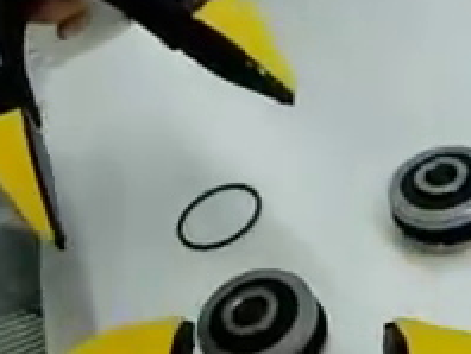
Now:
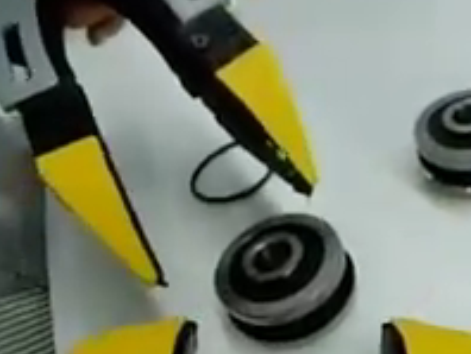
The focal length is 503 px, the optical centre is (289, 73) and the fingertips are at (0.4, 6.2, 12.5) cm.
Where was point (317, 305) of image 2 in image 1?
out of view
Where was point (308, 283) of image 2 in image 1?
[283, 336]
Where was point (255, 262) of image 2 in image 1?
[234, 317]
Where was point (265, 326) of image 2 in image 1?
out of view
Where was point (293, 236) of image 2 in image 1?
[269, 291]
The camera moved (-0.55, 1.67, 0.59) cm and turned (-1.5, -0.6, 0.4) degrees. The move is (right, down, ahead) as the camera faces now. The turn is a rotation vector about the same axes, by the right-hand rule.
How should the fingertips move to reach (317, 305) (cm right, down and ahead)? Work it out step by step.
Same point in image 1: out of view, so can't triangulate
Depth by eye ≈ 13.0 cm
Right of the camera ≈ 0.8 cm
Down from the camera ≈ 6.5 cm
Offset = (right, down, depth) − fingertips = (0.8, 6.5, 13.0) − (0.4, 6.2, 12.5) = (0.4, 0.3, 0.5) cm
Between the fingers? yes
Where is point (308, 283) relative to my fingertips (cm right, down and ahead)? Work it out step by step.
Same point in image 1: (283, 336)
Lens distortion: too large to triangulate
Depth by eye ≈ 13.4 cm
Right of the camera ≈ 0.5 cm
Down from the camera ≈ 6.0 cm
Offset = (right, down, depth) − fingertips = (0.5, 6.0, 13.4) − (0.4, 6.2, 12.5) = (0.1, -0.2, 0.9) cm
Between the fingers? maybe
